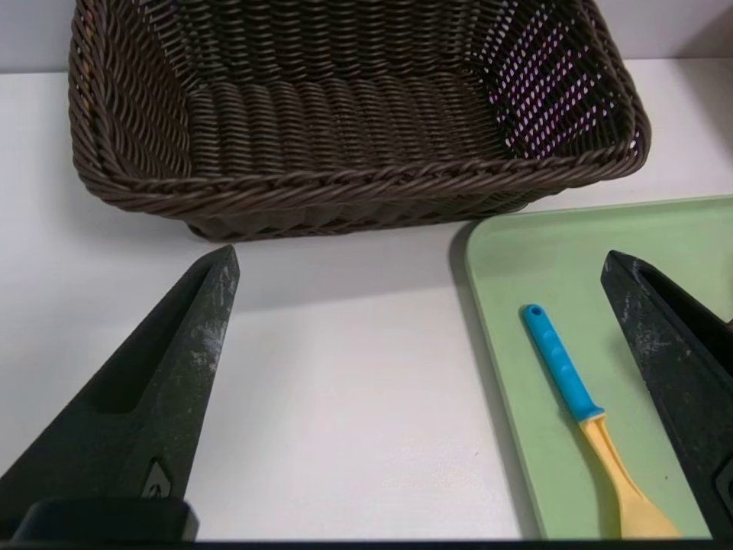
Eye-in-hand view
> Of point (238, 240) and point (494, 519), which one is farther from the camera?
Point (238, 240) is further.
> Estimate, in the real 3D scene, the distance from point (439, 489) to point (238, 240).
approx 0.194 m
> what is distance between point (320, 340) and point (494, 519)
Looks like 0.140 m.
> Which one's further back, point (554, 139) or point (439, 489)?
Looks like point (554, 139).
> Depth to point (320, 340), please.
It's roughly 0.302 m from the lens.
> Distance between point (250, 456) and point (226, 134) please
They're about 0.217 m apart.
> Estimate depth: point (226, 134).
That's 0.350 m.
